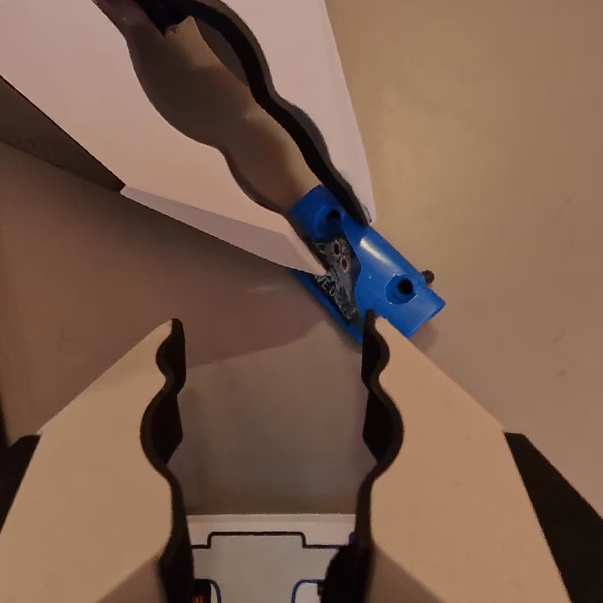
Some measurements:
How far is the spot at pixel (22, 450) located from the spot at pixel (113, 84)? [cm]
Just about 8.3 centimeters.
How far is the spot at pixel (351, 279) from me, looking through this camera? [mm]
Depth: 161 millimeters.
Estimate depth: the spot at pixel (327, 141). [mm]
The depth is 142 millimeters.
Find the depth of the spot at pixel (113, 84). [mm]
121 millimeters.
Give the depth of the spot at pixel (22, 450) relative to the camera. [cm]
Around 8.2 centimeters.
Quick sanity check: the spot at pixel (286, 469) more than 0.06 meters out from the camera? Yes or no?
Yes
